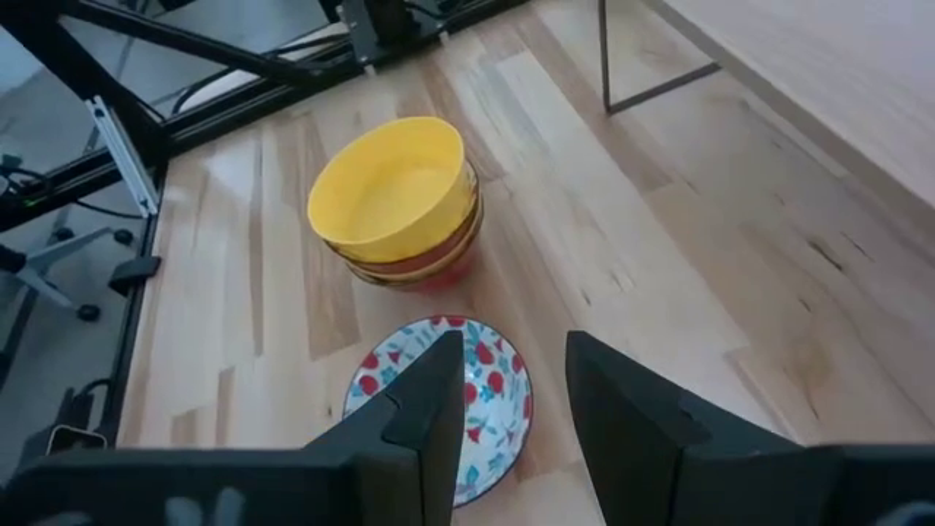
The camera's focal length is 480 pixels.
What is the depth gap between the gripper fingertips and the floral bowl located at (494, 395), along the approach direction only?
It's 6.7 inches.

